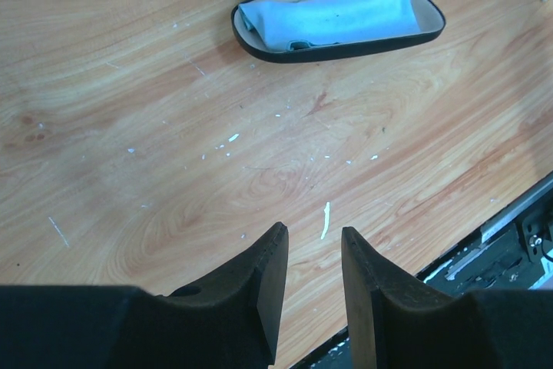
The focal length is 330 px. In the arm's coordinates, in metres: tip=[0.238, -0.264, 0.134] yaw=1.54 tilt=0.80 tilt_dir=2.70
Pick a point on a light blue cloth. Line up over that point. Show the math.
Light blue cloth: at (309, 23)
Going straight down, the gripper lands at: (254, 187)
Error right in the image ≈ 0.033 m
Error up in the image ≈ 0.119 m
Image right, in the arm's axes = (cos(yaw), sin(yaw)) = (cos(1.54), sin(1.54)) = (0.031, 1.000)
Image up, in the arm's axes = (-sin(yaw), cos(yaw)) = (-1.000, 0.031)
Move = error right × image right + error up × image up = 0.033 × (0.031, 1.000) + 0.119 × (-1.000, 0.031) = (-0.118, 0.037) m
Target = tip + move = (0.238, -0.264) + (-0.118, 0.037) = (0.120, -0.227) m
Length of the move = √((-0.118)² + 0.037²) = 0.124 m
Lined up already (within 0.02 m)? 0.124 ≥ 0.02, so no
